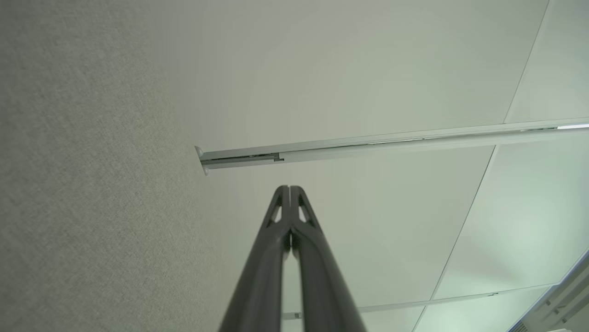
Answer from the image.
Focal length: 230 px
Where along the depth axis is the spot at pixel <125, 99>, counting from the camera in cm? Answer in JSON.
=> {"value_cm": 21.5}
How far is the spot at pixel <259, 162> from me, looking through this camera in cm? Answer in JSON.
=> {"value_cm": 76.8}
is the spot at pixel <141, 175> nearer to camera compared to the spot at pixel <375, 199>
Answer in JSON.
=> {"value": true}
